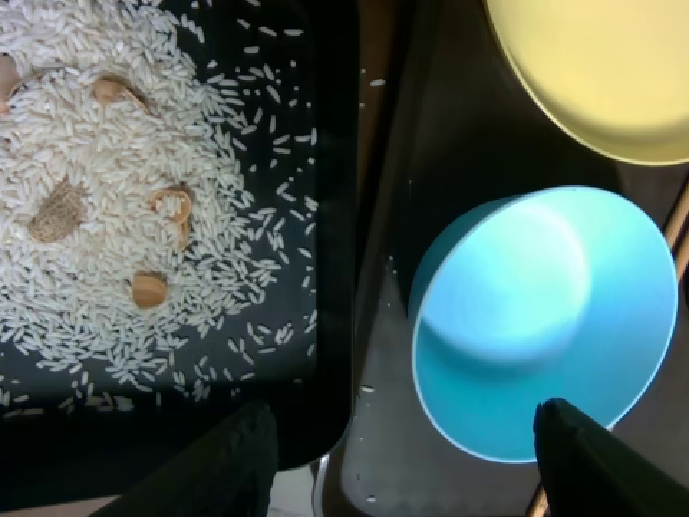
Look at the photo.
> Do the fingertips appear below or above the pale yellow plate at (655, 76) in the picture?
The fingertips appear below the pale yellow plate at (655, 76) in the picture.
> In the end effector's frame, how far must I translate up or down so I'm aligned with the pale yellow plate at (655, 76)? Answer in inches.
Move 2.1in up.
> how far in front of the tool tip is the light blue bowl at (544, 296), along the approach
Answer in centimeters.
Roughly 13.3cm ahead of the tips.
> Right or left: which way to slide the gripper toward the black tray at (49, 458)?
Going by the photo, left.
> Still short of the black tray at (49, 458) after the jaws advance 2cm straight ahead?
Yes
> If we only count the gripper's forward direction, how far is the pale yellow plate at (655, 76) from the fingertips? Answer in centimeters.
The pale yellow plate at (655, 76) is 16.5cm ahead.
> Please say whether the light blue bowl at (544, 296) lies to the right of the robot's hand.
Yes
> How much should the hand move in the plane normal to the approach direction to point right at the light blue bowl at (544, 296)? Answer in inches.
The gripper should go 2.8in right and 1.9in down.
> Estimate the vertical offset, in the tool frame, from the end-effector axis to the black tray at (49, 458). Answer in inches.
The gripper should go 2.8in down.
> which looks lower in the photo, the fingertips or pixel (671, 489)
In the photo, pixel (671, 489) appears lower than the fingertips.
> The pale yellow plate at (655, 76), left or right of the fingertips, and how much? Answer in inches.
Estimate: 4.7in right.
